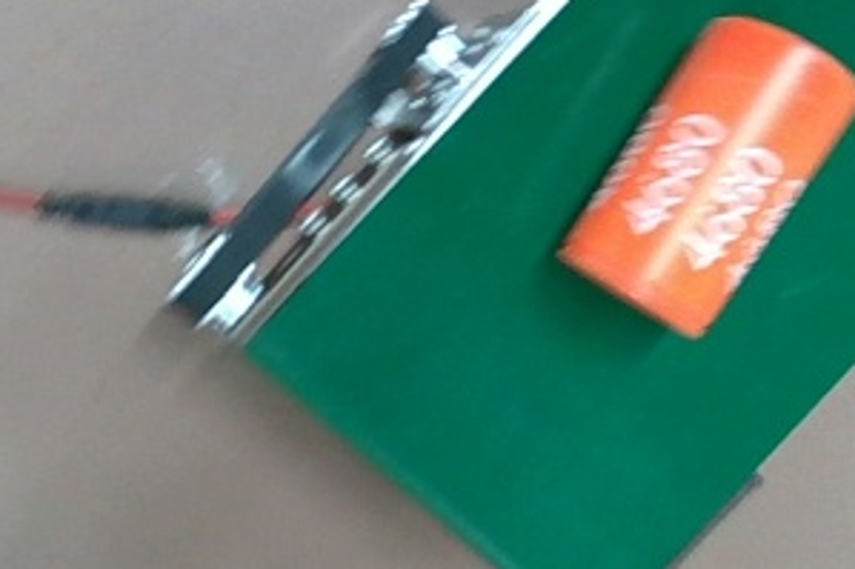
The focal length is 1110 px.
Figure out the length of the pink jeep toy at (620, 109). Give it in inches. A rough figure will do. not visible
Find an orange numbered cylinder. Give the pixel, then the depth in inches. (710, 178), 12 inches
